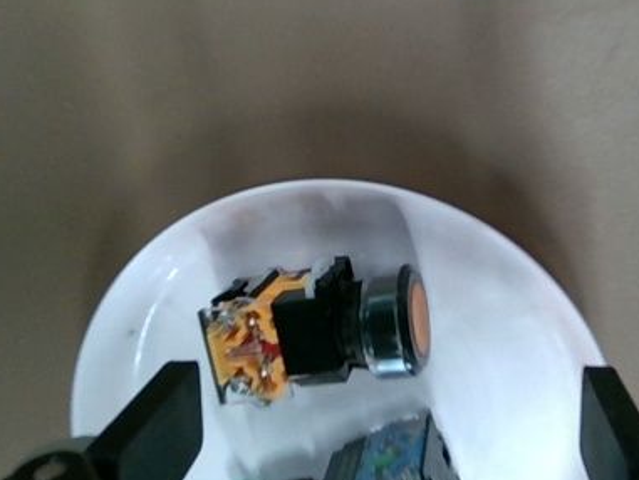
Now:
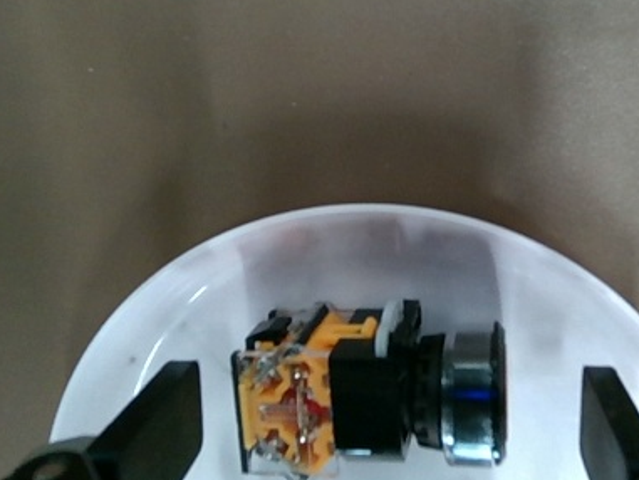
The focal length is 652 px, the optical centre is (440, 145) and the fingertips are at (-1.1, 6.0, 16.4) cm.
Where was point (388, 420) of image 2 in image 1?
[324, 348]
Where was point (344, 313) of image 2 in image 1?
[291, 273]
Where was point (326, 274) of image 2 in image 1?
[275, 244]
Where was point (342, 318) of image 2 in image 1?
[289, 277]
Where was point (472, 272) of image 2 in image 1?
[392, 230]
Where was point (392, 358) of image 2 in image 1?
[319, 298]
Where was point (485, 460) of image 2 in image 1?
[401, 371]
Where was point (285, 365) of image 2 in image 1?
[241, 314]
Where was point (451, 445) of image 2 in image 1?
[374, 362]
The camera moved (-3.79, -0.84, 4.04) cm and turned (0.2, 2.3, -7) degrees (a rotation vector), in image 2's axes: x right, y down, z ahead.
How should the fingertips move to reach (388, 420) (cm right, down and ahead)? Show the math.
Same point in image 1: (324, 348)
Lens distortion: small
Corrected for the turn = (324, 348) rotated by (-0.2, -2.3, 7) degrees = (272, 335)
Parallax in x = 272 - 388 = -116 px
Pixels from centre = 272 - 440 = -168 px
Depth = (focal length · move right - pixels from centre · move ahead) / parallax = (652 · (-3.79) - (-168) · 4.04) / (-116) = (-2471.08 - (-678.72)) / (-116) = -1792.36 / (-116) = 15.5 cm
Right of the camera = (x - centre x) · depth / focal length = (388 - 440) · 15.5 / 652 = -1.2 cm
Down from the camera = (y - centre y) · depth / focal length = (420 - 145) · 15.5 / 652 = 6.5 cm
From the fingertips = (right, down, depth) - fingertips = (-1.2, 6.5, 15.5) - (-1.1, 6.0, 16.4) = (-0.1, 0.5, -0.9) cm
Between the fingers? yes
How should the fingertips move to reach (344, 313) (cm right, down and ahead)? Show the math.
Same point in image 1: (291, 273)
Lens distortion: small
Corrected for the turn = (291, 273) rotated by (-0.2, -2.3, 7) degrees = (248, 256)
Parallax in x = 248 - 344 = -96 px
Pixels from centre = 248 - 440 = -192 px
Depth = (focal length · move right - pixels from centre · move ahead) / parallax = (652 · (-3.79) - (-192) · 4.04) / (-96) = (-2471.08 - (-775.68)) / (-96) = -1695.4 / (-96) = 17.7 cm
Right of the camera = (x - centre x) · depth / focal length = (344 - 440) · 17.7 / 652 = -2.6 cm
Down from the camera = (y - centre y) · depth / focal length = (313 - 145) · 17.7 / 652 = 4.6 cm
From the fingertips = (right, down, depth) - fingertips = (-2.6, 4.6, 17.7) - (-1.1, 6.0, 16.4) = (-1.5, -1.4, 1.3) cm
Between the fingers? maybe
